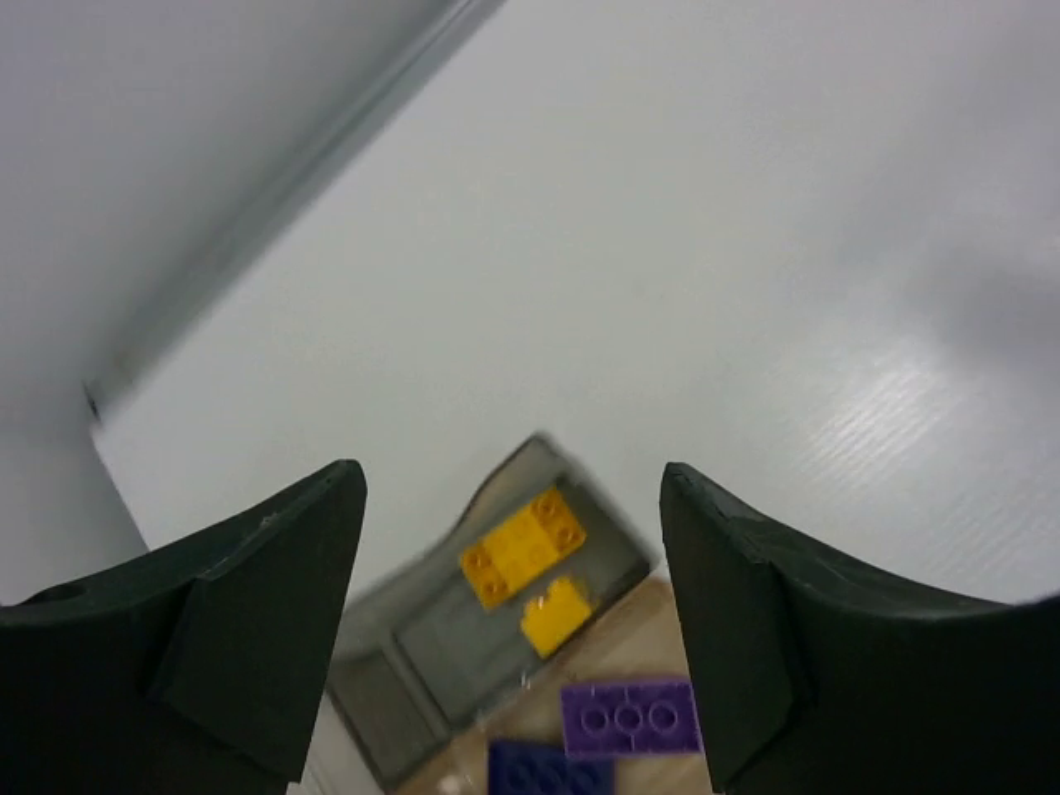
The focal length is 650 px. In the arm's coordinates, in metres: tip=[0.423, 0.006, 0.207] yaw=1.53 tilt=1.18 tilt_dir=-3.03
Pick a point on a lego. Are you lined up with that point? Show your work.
Lego: pixel (524, 769)
Spot straight below the gripper: (663, 533)
Offset right in the picture ~ -0.071 m
Offset up in the picture ~ -0.111 m
Picture right, in the arm's axes = (cos(yaw), sin(yaw)) = (cos(1.53), sin(1.53)) = (0.041, 0.999)
Picture up, in the arm's axes = (-sin(yaw), cos(yaw)) = (-0.999, 0.041)
Move = offset right * picture right + offset up * picture up = -0.071 * (0.041, 0.999) + (-0.111) * (-0.999, 0.041) = (0.108, -0.075) m
Goal = tip + move = (0.423, 0.006) + (0.108, -0.075) = (0.531, -0.069) m
Distance to move = sqrt(0.108**2 + (-0.075)**2) = 0.131 m
Lined up (within 0.02 m)? 0.131 >= 0.02, so no
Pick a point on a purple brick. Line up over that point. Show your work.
Purple brick: pixel (613, 719)
Spot straight below the gripper: (663, 533)
Offset right in the picture ~ -0.025 m
Offset up in the picture ~ -0.086 m
Picture right, in the arm's axes = (cos(yaw), sin(yaw)) = (cos(1.53), sin(1.53)) = (0.041, 0.999)
Picture up, in the arm's axes = (-sin(yaw), cos(yaw)) = (-0.999, 0.041)
Move = offset right * picture right + offset up * picture up = -0.025 * (0.041, 0.999) + (-0.086) * (-0.999, 0.041) = (0.085, -0.029) m
Goal = tip + move = (0.423, 0.006) + (0.085, -0.029) = (0.508, -0.023) m
Distance to move = sqrt(0.085**2 + (-0.029)**2) = 0.090 m
Lined up already (within 0.02 m)? 0.090 >= 0.02, so no
